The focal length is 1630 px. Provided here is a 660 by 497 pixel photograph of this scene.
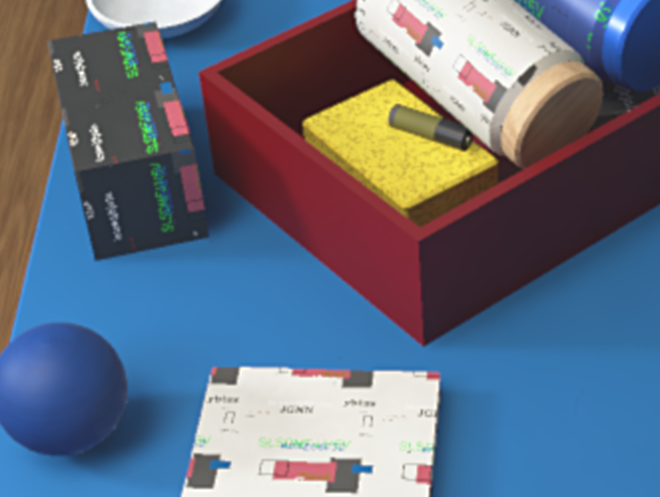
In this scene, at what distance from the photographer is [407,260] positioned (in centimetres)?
84.2

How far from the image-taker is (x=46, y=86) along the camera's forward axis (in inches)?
104.57

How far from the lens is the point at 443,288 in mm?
857

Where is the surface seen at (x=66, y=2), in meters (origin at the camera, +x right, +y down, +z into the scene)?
(-0.448, -0.418, 2.841)

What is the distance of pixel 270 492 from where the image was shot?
2.584ft

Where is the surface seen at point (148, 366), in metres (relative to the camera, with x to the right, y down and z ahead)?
(-0.097, 0.063, 0.878)

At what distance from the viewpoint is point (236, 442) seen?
0.814m

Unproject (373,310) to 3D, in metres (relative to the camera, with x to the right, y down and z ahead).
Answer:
(0.024, 0.034, 0.897)

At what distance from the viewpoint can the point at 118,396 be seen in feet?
2.656

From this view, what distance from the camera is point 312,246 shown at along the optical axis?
931 mm

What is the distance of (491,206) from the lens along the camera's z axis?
84.7cm

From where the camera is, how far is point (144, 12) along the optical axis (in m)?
1.133
